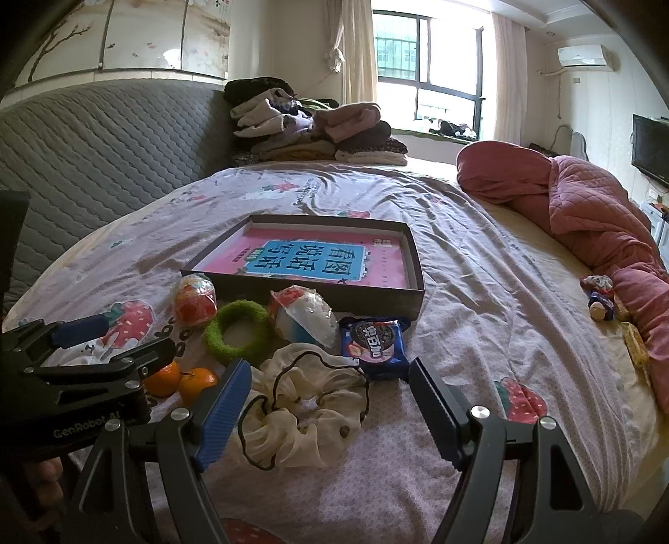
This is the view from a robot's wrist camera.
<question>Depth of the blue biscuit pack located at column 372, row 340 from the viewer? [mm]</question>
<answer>Around 214 mm.</answer>
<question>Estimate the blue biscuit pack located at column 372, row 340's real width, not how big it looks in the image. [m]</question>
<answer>Somewhere near 0.051 m.</answer>
